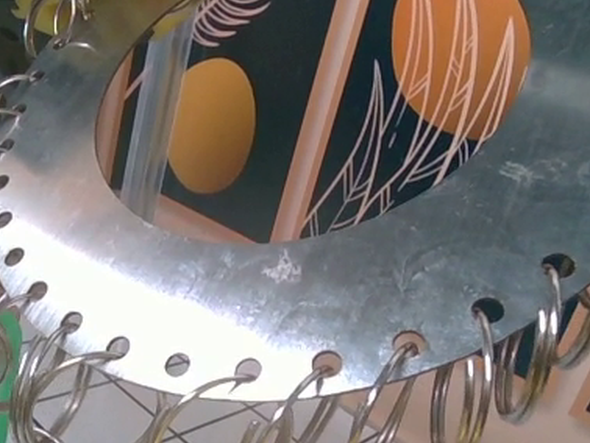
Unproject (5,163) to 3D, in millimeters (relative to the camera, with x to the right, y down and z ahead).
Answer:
(-61, -13, 128)

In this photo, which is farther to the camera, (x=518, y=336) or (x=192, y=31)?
(x=192, y=31)

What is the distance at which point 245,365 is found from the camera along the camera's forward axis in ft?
0.29

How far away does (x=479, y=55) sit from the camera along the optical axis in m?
0.62

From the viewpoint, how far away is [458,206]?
0.310 ft

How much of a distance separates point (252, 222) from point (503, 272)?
0.71 m

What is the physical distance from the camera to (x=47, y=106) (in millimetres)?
136

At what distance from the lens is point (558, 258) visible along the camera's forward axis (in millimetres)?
88

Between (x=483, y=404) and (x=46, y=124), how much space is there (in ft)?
0.34

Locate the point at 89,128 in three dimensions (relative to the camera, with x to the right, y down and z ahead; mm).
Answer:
(-43, -19, 128)

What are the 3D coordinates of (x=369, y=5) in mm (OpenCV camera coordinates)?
(77, -229, 691)

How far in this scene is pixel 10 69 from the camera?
0.627 ft

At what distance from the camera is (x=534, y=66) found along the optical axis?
10.8 centimetres

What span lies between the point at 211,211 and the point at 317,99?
21.4cm

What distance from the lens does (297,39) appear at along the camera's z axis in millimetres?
749

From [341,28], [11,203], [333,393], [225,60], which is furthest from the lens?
[225,60]

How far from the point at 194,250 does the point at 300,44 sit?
0.68 metres

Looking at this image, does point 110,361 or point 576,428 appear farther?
point 576,428

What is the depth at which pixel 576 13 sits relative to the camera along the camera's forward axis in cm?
11.3

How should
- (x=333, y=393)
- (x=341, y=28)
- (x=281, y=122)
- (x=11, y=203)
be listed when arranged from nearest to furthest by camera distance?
(x=333, y=393)
(x=11, y=203)
(x=341, y=28)
(x=281, y=122)

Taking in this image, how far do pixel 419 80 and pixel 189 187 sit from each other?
1.161 feet

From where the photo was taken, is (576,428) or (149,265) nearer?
(149,265)

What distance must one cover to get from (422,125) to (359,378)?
0.60 m
